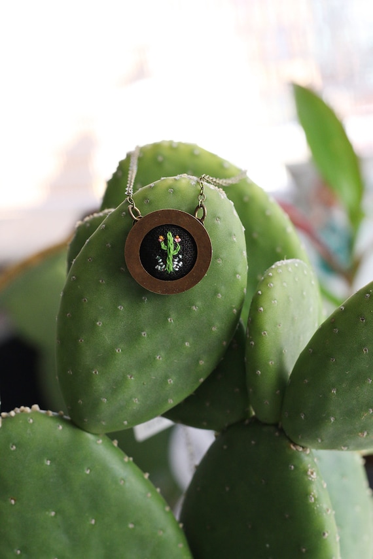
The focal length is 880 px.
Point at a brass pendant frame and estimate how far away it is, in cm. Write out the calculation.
Pixel: (178, 222)
Edge pixels: (125, 263), (209, 238)
Span in the image = sqrt((209 - 125)^2 + (263 - 238)^2) = 88 px
True span: about 3.8 cm
Distance from the camera = focal length * true span / span in the image = 880 * 3.8 / 88 = 38.0 cm
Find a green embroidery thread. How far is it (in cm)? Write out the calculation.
Pixel: (170, 252)
Edge pixels: (169, 273), (170, 231)
Span in the image = sqrt((170 - 169)^2 + (273 - 231)^2) = 42 px
True span: about 1.9 cm
Distance from the camera = focal length * true span / span in the image = 880 * 1.9 / 42 = 39.8 cm
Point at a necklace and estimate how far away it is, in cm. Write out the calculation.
Pixel: (169, 240)
Edge pixels: (159, 293), (201, 175)
Span in the image = sqrt((201 - 159)^2 + (293 - 175)^2) = 125 px
True span: about 5.5 cm
Distance from the camera = focal length * true span / span in the image = 880 * 5.5 / 125 = 38.7 cm
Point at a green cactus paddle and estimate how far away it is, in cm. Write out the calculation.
Pixel: (141, 323)
Edge pixels: (84, 427), (216, 188)
Span in the image = sqrt((216 - 84)^2 + (427 - 188)^2) = 273 px
True span: about 12.6 cm
Distance from the camera = focal length * true span / span in the image = 880 * 12.6 / 273 = 40.6 cm
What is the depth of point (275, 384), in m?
0.429
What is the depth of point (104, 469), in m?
0.413
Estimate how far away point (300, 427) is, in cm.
42.2
